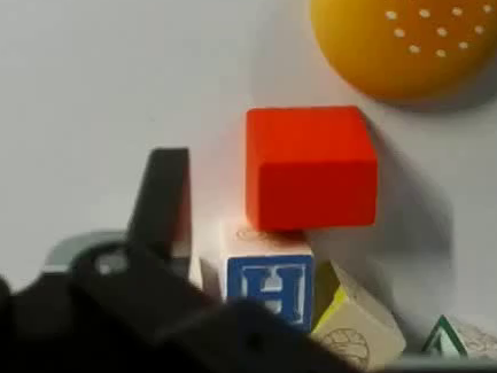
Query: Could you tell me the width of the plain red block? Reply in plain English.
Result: I'd estimate 4.3cm.
